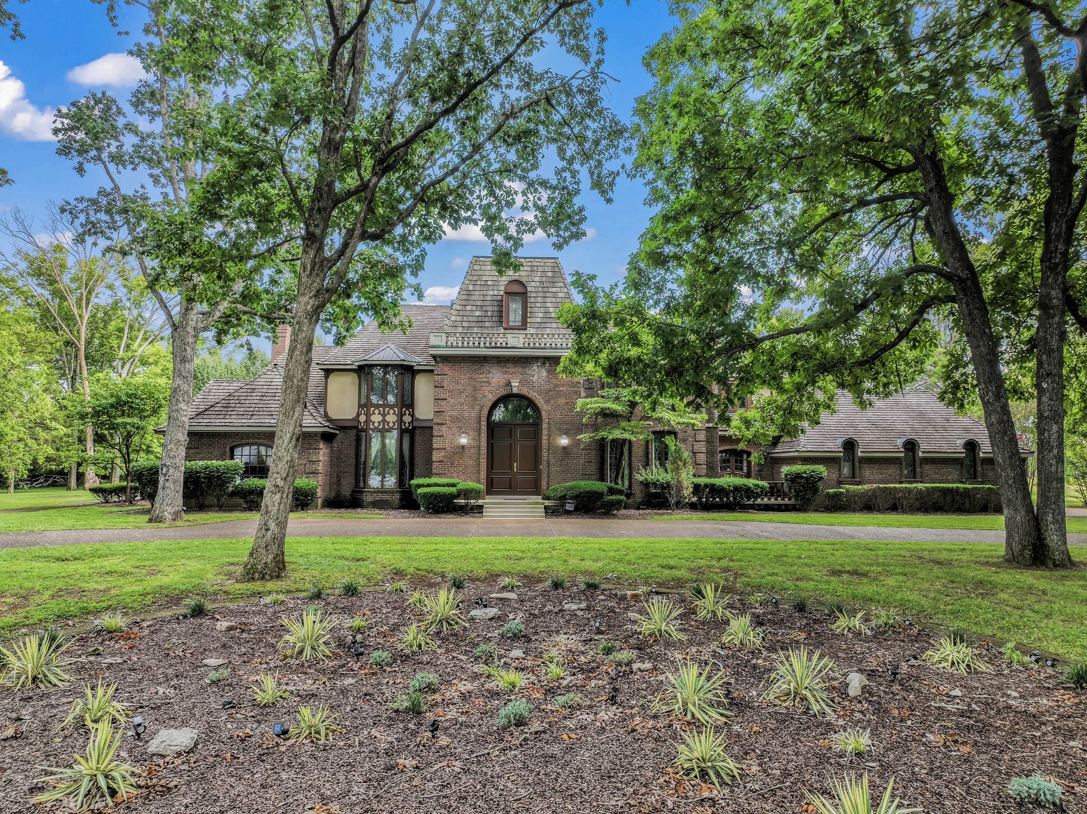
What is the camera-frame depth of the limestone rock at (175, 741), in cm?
306.6
